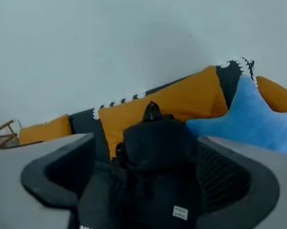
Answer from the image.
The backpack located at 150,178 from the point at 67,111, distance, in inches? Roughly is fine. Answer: 24 in.
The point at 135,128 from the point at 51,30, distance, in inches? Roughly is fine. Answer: 25 in.
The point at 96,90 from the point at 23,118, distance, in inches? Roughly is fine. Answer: 32 in.
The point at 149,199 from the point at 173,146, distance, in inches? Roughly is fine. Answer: 9 in.
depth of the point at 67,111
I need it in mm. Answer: 777 mm.
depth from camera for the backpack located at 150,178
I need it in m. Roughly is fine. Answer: 0.43 m.
